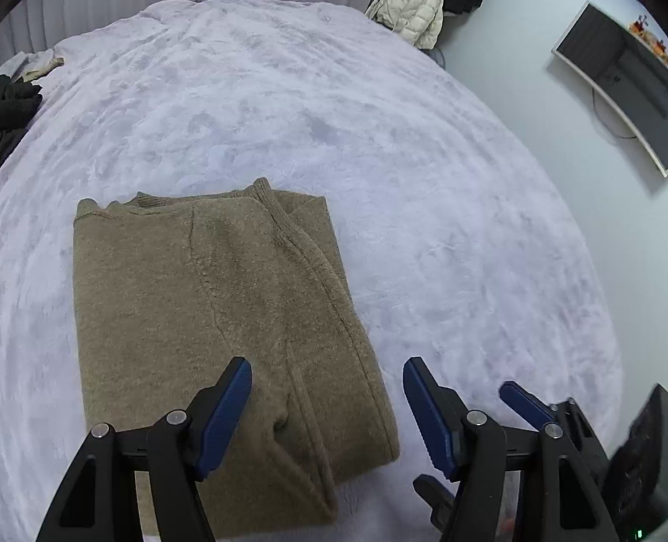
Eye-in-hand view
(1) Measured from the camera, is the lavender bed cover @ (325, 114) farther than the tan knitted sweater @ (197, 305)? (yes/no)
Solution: yes
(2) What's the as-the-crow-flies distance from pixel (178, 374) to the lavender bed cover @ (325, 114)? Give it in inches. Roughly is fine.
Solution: 14 inches
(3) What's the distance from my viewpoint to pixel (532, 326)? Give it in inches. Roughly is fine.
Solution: 11 inches
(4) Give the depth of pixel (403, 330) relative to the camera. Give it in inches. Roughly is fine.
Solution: 10 inches
